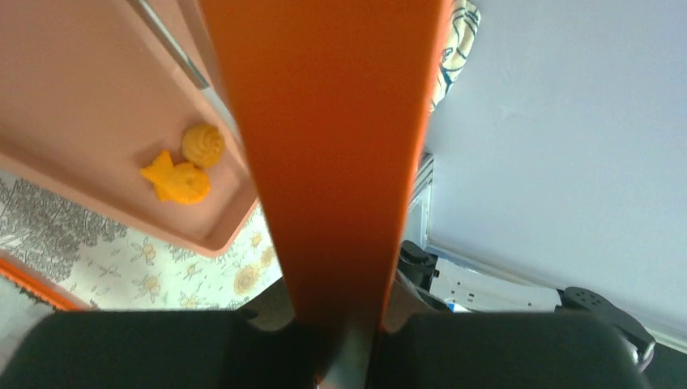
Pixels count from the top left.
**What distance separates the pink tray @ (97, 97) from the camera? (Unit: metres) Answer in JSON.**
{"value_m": 0.241}

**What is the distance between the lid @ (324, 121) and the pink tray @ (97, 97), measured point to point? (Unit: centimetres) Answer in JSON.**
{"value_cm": 27.1}

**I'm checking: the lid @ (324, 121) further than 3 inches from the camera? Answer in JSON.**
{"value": false}

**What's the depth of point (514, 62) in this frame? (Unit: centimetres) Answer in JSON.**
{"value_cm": 64.5}

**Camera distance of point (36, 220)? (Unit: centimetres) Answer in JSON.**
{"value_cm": 24.6}

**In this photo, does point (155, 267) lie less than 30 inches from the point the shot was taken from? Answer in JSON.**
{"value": true}

